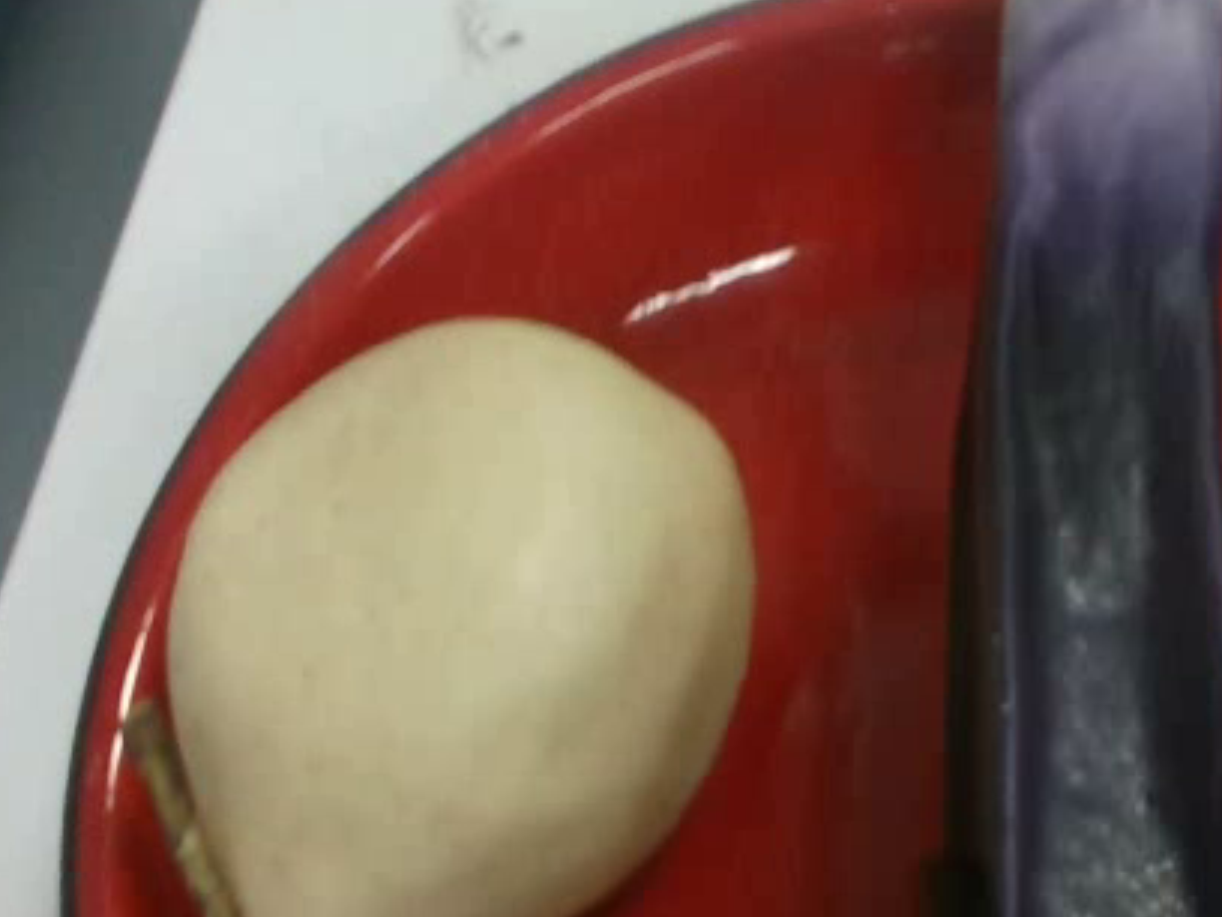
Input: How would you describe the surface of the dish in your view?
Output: It is smooth and glossy, with bright white streaks of reflected light.
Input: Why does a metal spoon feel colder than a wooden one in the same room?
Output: Metal conducts heat away from your hand faster than wood does.
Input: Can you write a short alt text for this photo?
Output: A close-up of a pale, rounded item with a stem lying in a glossy dish.
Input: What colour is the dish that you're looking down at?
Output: Red with a dark rim
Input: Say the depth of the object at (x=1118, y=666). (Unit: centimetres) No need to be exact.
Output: The depth is 19 cm.
